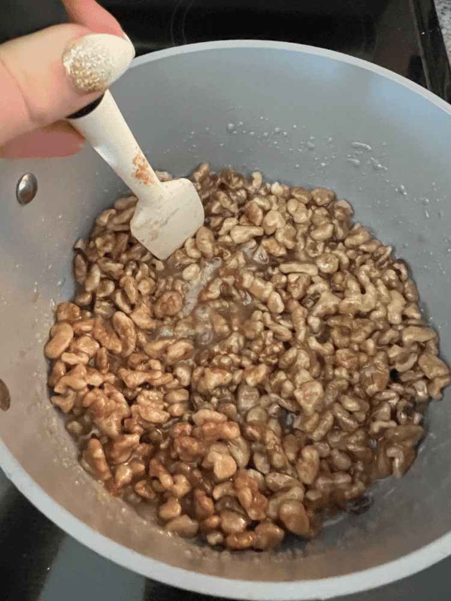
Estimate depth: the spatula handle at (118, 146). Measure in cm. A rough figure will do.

Approx. 31cm.

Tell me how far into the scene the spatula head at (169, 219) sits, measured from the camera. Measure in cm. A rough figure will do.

Approx. 37cm.

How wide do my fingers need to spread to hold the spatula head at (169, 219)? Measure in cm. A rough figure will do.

Approx. 4cm.

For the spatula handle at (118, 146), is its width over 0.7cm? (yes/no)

Yes.

